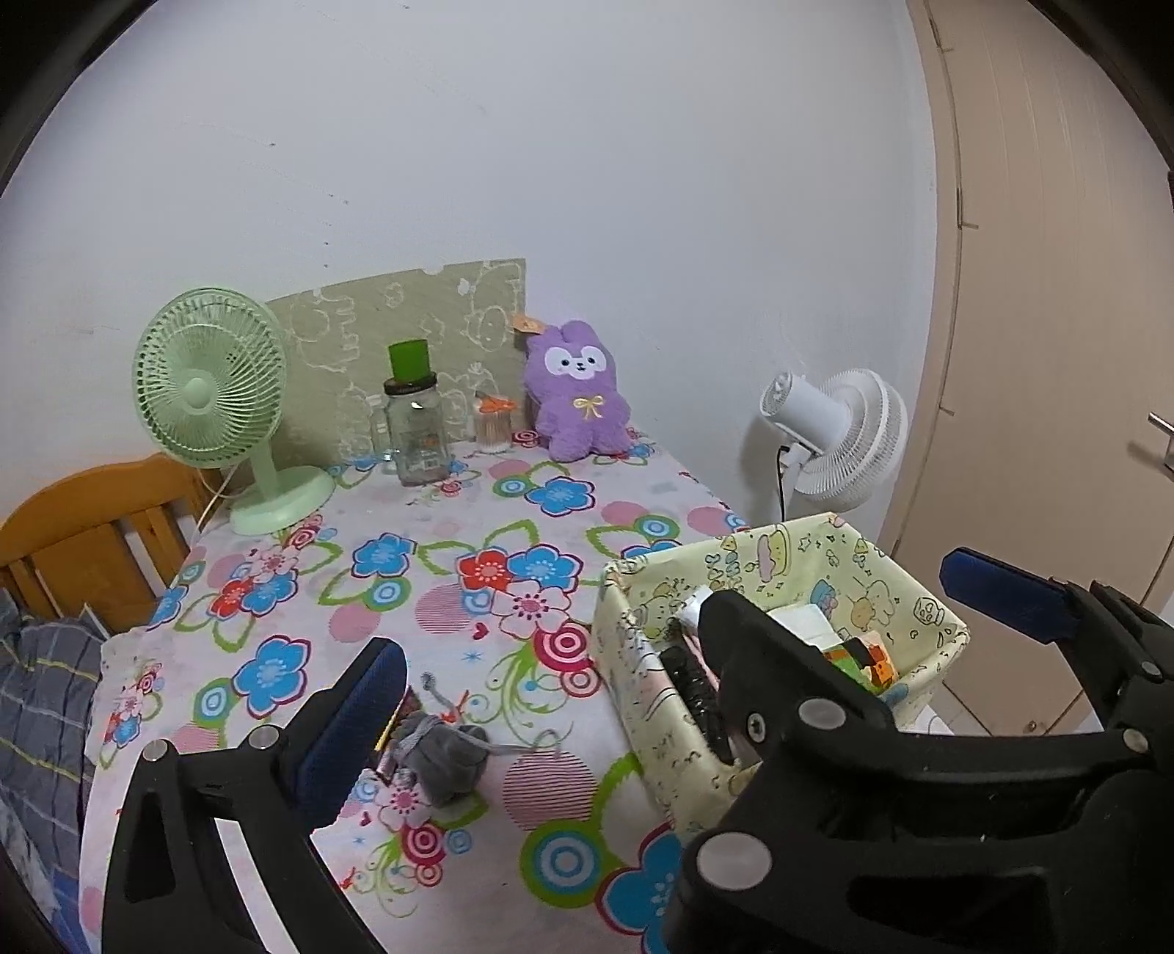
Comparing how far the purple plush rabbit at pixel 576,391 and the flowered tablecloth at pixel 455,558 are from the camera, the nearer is the flowered tablecloth.
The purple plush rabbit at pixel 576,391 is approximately 13 centimetres in width.
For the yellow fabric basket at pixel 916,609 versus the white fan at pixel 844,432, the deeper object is the white fan.
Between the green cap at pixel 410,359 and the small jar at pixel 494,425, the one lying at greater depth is the small jar.
